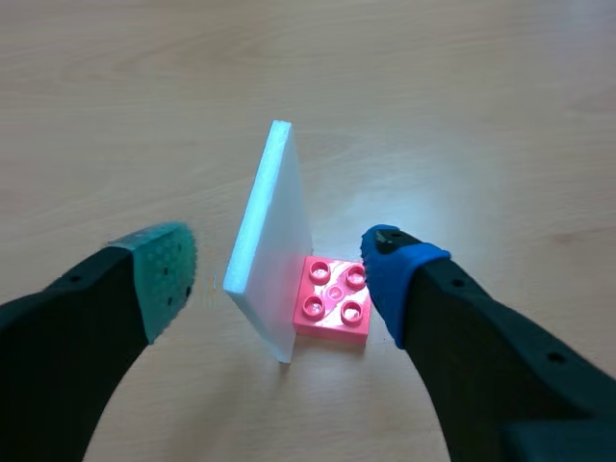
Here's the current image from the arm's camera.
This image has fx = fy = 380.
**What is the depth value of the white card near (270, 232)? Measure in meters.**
~0.107 meters

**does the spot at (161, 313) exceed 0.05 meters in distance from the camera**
yep

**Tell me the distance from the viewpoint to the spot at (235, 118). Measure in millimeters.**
~249 millimeters

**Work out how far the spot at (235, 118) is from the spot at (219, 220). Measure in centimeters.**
~7.8 centimeters

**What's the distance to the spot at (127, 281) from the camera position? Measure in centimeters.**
~10.1 centimeters

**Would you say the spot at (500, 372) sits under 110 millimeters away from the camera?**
yep

